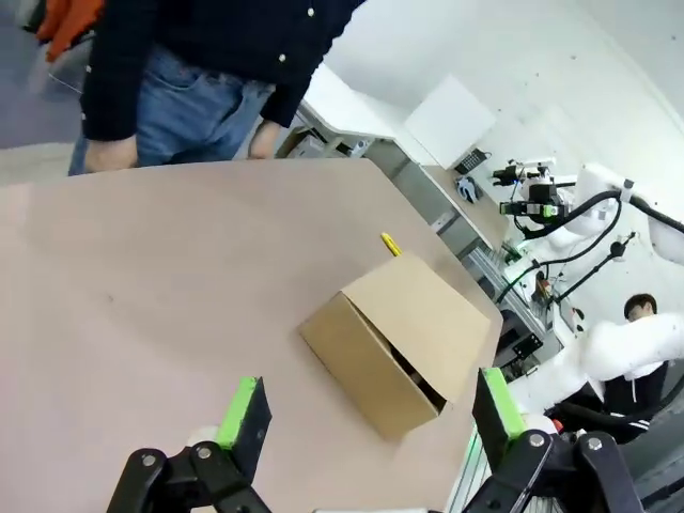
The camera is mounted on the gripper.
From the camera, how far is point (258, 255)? Around 0.5 meters.
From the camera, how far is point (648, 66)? Around 2.2 meters.
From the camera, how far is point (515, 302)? Around 1.8 meters.
